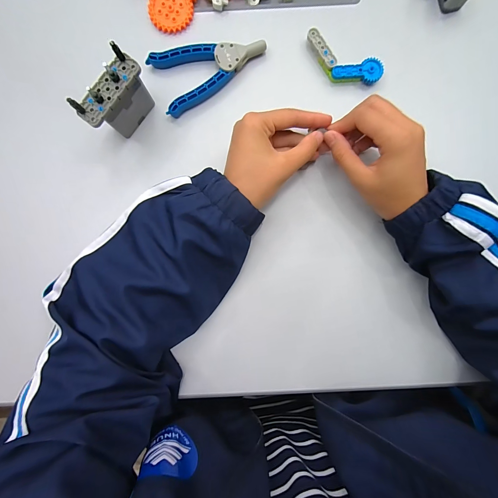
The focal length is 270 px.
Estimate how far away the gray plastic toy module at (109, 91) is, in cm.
27.6
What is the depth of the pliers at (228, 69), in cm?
30.3
